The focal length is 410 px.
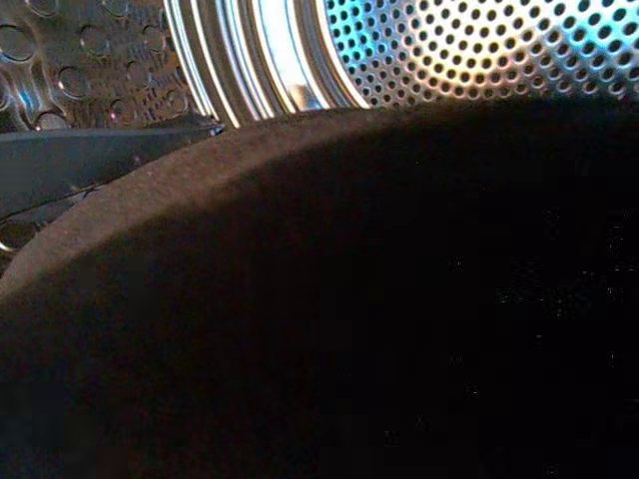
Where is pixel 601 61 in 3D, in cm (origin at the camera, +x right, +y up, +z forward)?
(20.9, 12.9, 30.0)

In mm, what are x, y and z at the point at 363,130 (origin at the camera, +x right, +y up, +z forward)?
(7, 16, 61)

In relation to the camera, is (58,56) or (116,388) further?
(58,56)

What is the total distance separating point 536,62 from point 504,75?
0.024 m

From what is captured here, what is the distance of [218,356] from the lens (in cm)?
7.4

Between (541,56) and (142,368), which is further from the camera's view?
(541,56)

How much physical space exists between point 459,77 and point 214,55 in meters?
0.225

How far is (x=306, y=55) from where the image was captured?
15.33 inches

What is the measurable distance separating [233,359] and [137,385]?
0.058ft

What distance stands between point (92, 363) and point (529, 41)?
36.7 centimetres

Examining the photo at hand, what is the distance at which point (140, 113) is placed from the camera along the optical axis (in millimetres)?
359

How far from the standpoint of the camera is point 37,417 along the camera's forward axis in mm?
71

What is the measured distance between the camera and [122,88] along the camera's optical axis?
1.108 feet

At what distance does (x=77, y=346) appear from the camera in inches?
2.78

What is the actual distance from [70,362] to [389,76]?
365 mm

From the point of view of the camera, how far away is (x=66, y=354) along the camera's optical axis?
0.250 ft

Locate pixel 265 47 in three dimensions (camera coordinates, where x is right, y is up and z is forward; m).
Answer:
(-0.053, 0.180, 0.386)

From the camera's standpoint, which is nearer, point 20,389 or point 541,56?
point 20,389

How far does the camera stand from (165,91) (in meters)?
0.370

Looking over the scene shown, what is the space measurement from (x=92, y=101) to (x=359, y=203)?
336 millimetres

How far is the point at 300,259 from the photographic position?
0.080 m
